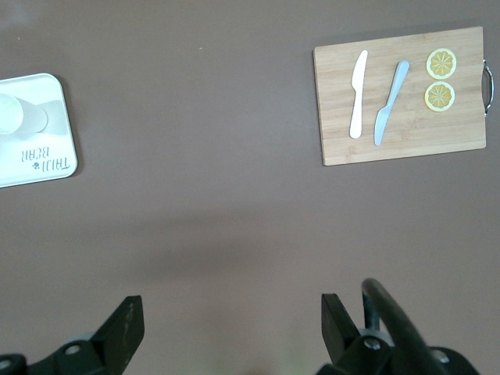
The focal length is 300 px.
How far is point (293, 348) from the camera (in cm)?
68.2
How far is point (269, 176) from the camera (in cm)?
64.5
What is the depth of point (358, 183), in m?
0.640
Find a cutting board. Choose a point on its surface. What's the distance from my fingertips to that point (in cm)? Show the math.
Where the fingertips would meet: pixel (231, 298), depth ~ 16.4 cm
Cutting board: pixel (400, 94), depth ~ 60.8 cm
Forward = object depth - fingertip depth = 60.8 - 16.4 = 44.4 cm
Right of the fingertips ~ 31.1 cm
Down from the fingertips ~ -25.1 cm
Distance = sqrt(forward**2 + right**2 + down**2) = sqrt(44.4**2 + 31.1**2 + (-25.1)**2) = 59.7 cm
